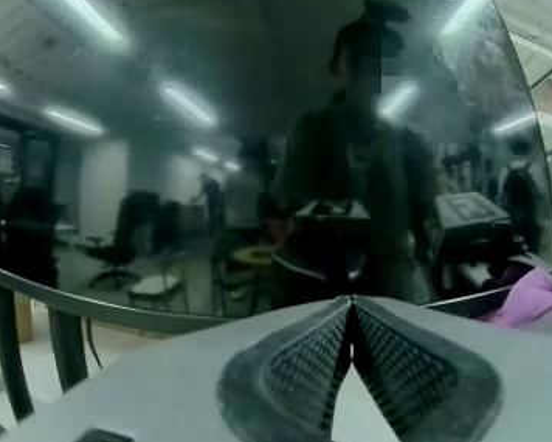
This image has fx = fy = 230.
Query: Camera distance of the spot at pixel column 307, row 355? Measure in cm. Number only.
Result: 8.4
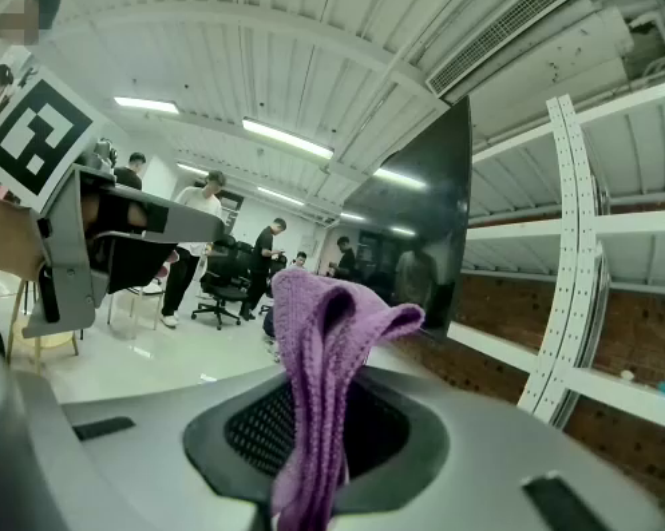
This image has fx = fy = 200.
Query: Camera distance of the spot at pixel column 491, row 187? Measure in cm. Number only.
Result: 102.4
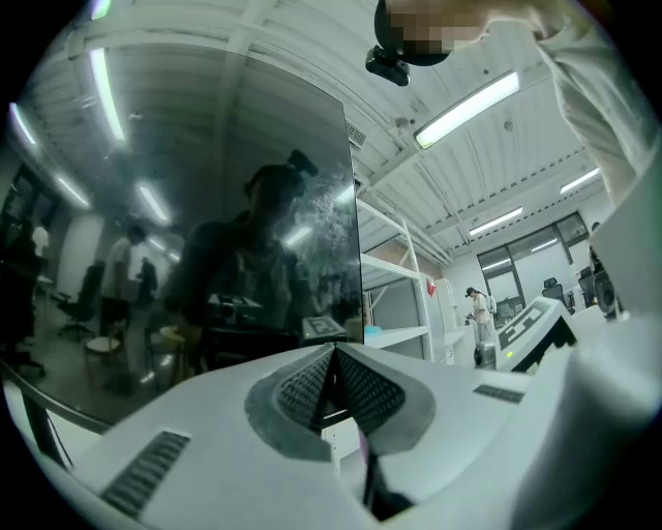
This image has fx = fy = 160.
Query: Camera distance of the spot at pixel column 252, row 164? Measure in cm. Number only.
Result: 13.8
